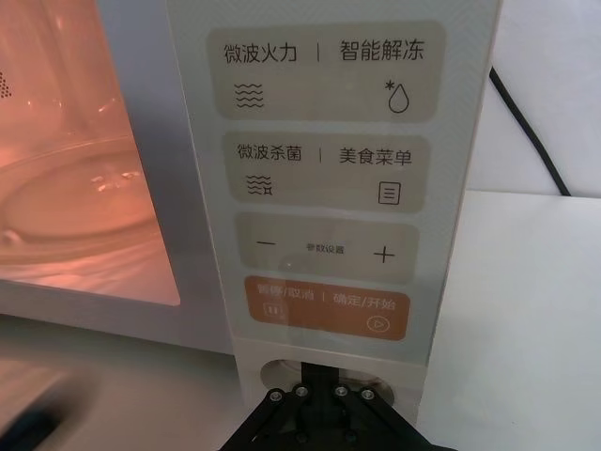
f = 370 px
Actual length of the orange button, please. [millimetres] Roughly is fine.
roughly 59 millimetres
